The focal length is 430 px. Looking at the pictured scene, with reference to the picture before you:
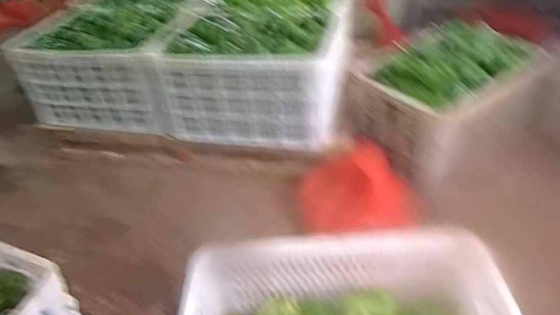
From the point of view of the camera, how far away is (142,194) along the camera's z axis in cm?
146.1

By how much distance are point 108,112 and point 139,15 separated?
349mm

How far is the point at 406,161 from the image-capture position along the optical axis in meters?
1.264

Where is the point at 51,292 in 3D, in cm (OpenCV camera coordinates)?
(-41.1, 24.2, 78.5)

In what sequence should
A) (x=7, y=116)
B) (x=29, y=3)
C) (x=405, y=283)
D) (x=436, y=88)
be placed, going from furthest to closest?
(x=29, y=3) > (x=7, y=116) > (x=436, y=88) > (x=405, y=283)

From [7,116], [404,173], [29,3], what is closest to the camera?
[404,173]

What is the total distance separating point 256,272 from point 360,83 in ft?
2.247

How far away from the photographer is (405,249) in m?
0.832

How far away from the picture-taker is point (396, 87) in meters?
1.215

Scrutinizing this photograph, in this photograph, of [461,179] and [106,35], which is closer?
[461,179]

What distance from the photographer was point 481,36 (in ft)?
4.384

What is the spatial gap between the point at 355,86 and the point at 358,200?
1.106 ft

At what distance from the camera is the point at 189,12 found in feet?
4.578

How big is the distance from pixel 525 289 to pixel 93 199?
1.241 meters

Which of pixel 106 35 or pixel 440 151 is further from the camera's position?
pixel 106 35

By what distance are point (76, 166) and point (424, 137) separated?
43.91 inches

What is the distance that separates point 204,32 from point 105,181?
58.4 centimetres

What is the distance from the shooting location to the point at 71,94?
4.507ft

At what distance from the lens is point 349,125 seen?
131.0cm

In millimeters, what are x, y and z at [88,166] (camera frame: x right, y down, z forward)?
(-639, 28, 1446)

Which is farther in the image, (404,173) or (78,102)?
(78,102)

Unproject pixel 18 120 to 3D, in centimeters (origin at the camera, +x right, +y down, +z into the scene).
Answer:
(-95.0, -13.6, 156.2)

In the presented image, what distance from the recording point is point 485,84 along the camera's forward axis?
3.893ft
